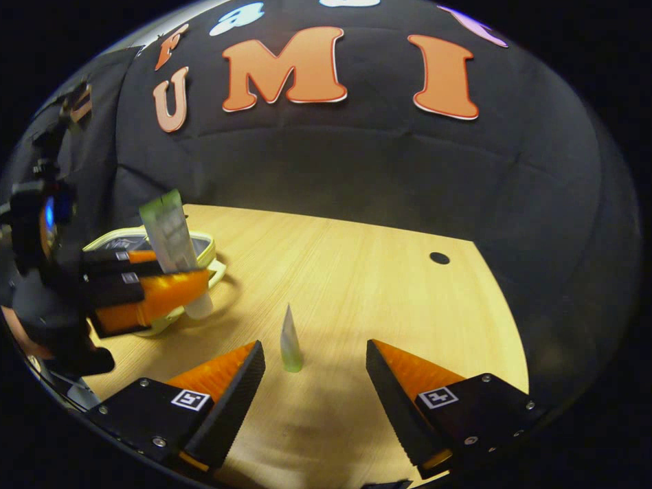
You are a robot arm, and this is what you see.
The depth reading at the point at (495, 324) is 323 mm.
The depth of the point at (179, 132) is 571 mm.
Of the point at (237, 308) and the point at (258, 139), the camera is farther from the point at (258, 139).
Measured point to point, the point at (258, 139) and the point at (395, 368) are 653 mm apart.
